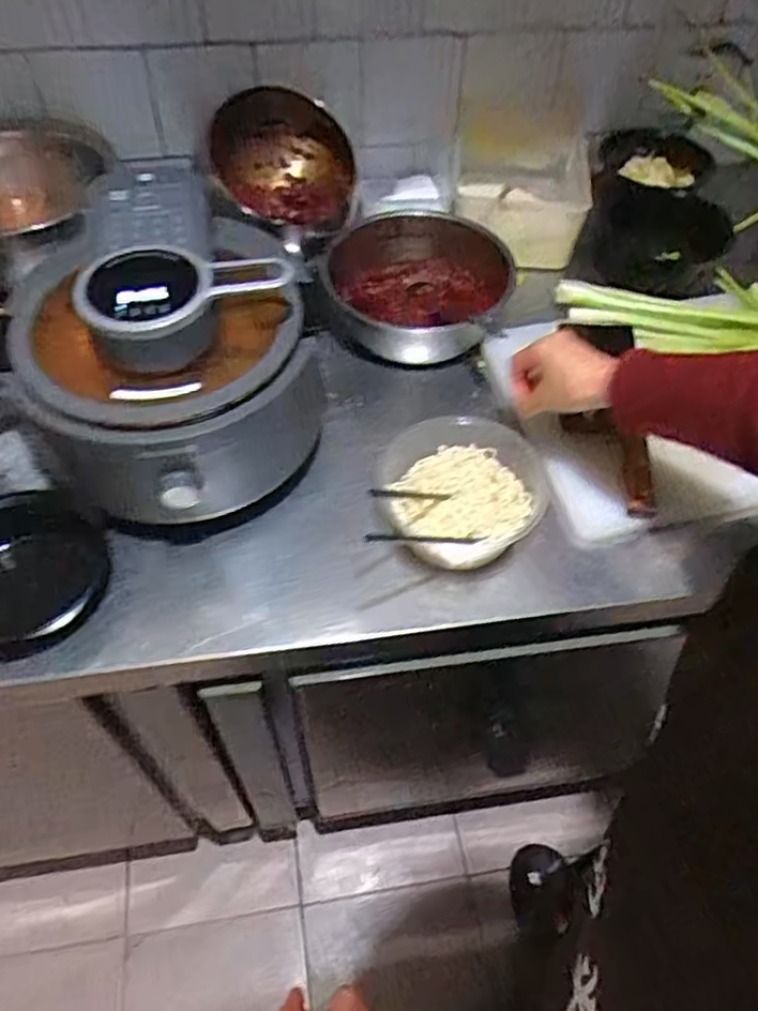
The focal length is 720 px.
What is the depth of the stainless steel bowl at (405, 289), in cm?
92.9
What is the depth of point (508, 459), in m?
0.70
